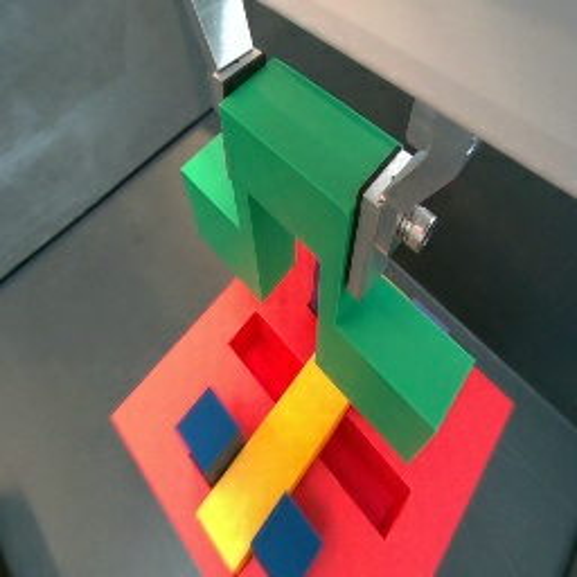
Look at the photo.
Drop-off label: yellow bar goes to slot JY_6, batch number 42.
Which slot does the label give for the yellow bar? The label says the yellow bar goes to slot JY_6.
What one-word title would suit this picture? Assembly
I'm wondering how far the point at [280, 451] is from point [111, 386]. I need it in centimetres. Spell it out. Twenty centimetres.
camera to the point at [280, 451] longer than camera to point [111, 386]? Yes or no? No.
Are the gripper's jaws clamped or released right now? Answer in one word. Clamped
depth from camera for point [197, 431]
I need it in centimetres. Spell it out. Twenty-two centimetres.
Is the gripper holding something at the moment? Yes, the gripper is holding a block between its jaws.
